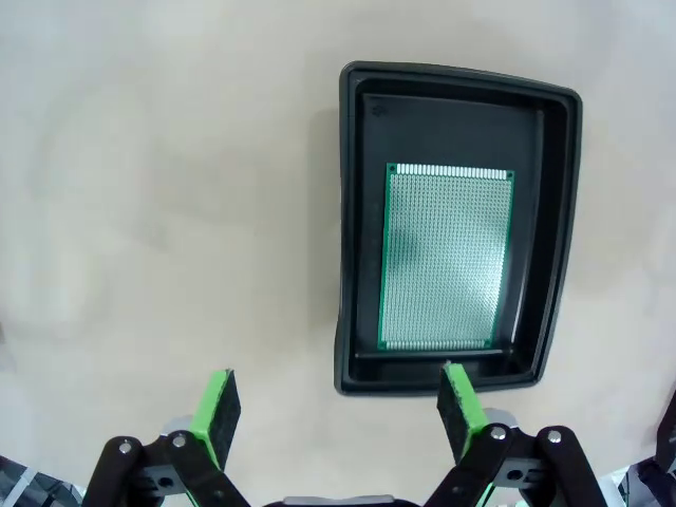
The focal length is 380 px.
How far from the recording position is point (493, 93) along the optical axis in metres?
0.184

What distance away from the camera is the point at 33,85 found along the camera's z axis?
19.5 cm

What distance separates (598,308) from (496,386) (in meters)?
0.107

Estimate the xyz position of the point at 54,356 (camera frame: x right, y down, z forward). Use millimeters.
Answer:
(-253, 87, 263)

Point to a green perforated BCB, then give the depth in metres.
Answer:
(444, 257), 0.230 metres

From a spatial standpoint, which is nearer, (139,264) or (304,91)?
(304,91)

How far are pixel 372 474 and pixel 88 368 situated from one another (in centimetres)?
26.0

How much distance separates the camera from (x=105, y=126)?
0.679 ft

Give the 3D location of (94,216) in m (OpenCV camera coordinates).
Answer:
(-0.169, -0.029, 0.225)

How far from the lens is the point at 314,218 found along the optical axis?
8.87 inches

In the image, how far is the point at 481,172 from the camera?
0.215 meters

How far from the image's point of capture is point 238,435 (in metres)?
0.279

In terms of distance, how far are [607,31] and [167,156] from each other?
31.0cm

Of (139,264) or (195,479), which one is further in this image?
(139,264)

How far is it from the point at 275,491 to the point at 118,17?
401 millimetres

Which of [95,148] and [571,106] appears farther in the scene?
[95,148]

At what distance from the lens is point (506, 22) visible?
186mm

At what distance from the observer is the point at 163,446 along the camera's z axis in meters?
0.096
